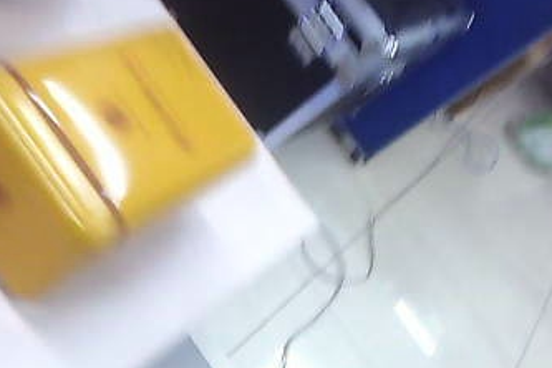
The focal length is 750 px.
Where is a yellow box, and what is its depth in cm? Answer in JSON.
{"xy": [57, 151], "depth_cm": 27.8}
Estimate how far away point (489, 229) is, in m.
2.500
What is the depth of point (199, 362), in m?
0.519
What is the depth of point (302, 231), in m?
0.467
